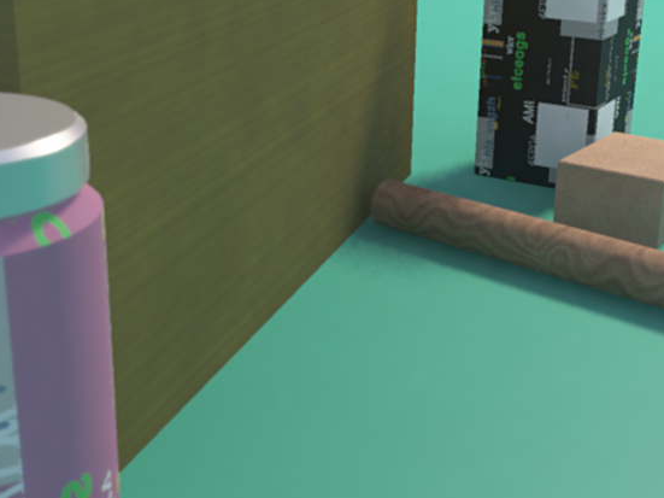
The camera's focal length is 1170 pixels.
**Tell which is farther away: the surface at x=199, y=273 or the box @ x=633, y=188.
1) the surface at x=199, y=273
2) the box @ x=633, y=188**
2

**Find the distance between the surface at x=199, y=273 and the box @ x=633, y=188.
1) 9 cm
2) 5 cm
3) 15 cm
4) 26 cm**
4

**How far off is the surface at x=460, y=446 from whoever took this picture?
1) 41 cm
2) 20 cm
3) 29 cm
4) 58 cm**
1

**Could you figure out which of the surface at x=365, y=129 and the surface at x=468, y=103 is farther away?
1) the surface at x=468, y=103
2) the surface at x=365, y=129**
1

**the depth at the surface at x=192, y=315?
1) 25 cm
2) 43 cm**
2

